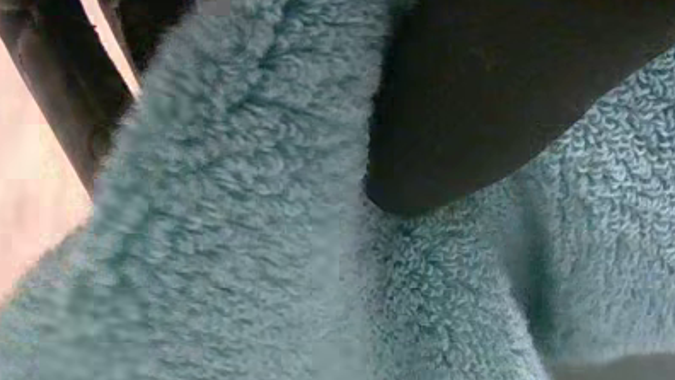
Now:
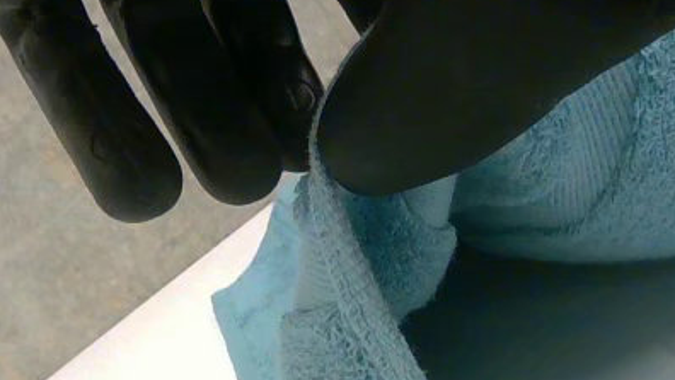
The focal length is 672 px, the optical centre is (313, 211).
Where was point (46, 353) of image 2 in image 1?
out of view
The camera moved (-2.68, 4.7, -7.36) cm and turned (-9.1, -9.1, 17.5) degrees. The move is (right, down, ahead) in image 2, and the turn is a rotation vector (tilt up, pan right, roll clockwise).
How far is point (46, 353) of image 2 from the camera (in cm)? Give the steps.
Same point in image 1: out of view, so can't triangulate
Depth ≈ 65.6 cm
